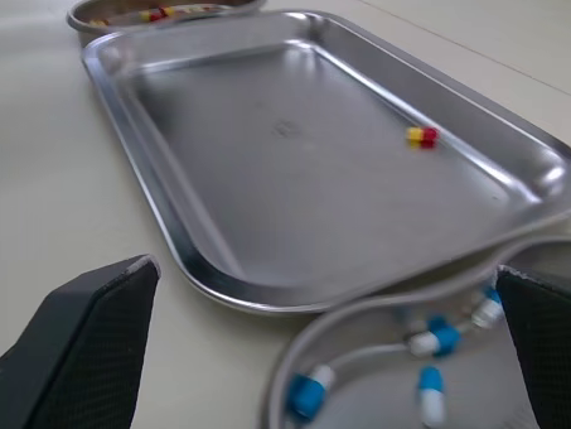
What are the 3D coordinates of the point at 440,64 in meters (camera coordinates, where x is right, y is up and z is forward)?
(0.125, 0.121, 0.404)

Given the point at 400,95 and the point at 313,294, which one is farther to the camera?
the point at 400,95

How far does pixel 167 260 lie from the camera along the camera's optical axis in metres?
0.231

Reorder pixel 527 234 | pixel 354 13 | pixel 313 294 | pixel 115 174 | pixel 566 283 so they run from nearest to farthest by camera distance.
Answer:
pixel 566 283 < pixel 313 294 < pixel 527 234 < pixel 115 174 < pixel 354 13

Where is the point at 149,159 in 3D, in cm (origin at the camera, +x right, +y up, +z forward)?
(-7.0, 2.8, 25.2)

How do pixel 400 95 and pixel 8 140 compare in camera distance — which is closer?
pixel 8 140

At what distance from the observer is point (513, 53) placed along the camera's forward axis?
16.62 inches

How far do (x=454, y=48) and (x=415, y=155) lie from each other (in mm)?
182

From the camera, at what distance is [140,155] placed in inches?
10.09

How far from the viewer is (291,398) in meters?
0.158

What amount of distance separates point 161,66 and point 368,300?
0.305m

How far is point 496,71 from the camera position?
39.4 centimetres

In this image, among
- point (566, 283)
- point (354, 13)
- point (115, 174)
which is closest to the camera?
point (566, 283)

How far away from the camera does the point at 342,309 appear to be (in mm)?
169

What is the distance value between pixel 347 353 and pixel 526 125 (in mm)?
182

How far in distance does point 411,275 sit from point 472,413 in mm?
55

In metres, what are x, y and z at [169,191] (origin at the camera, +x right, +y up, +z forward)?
(-0.055, 0.011, 0.233)

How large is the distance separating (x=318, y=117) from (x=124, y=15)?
0.276 m

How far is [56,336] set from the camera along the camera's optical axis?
65 millimetres

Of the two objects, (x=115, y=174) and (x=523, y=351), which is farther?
(x=115, y=174)

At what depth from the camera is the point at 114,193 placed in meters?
0.272

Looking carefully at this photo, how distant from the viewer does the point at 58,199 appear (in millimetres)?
268
